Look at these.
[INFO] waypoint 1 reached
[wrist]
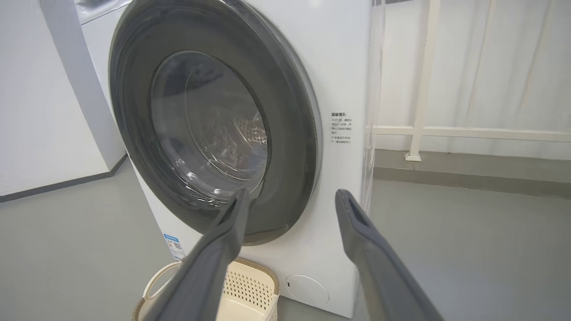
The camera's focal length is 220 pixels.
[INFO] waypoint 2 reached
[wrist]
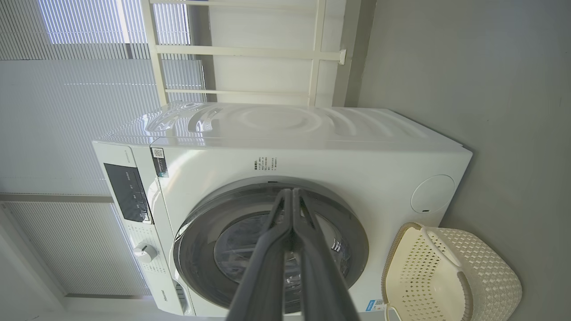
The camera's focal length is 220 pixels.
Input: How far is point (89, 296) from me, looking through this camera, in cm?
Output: 193.1 cm
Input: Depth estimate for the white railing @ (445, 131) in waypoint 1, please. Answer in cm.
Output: 96.2 cm
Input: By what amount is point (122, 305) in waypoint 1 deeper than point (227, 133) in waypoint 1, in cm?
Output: 15.6 cm
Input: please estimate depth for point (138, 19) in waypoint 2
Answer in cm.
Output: 103.7 cm
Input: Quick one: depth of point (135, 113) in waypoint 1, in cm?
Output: 45.3 cm
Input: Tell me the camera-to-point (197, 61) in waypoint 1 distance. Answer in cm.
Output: 37.3 cm
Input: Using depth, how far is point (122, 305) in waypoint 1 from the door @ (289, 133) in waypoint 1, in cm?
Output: 69.9 cm
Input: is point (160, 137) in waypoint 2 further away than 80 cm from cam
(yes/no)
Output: no
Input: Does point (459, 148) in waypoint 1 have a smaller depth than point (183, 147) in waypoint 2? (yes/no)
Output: no
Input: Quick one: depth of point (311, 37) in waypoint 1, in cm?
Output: 28.1 cm
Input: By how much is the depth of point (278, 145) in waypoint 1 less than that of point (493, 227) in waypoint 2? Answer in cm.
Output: 10.3 cm
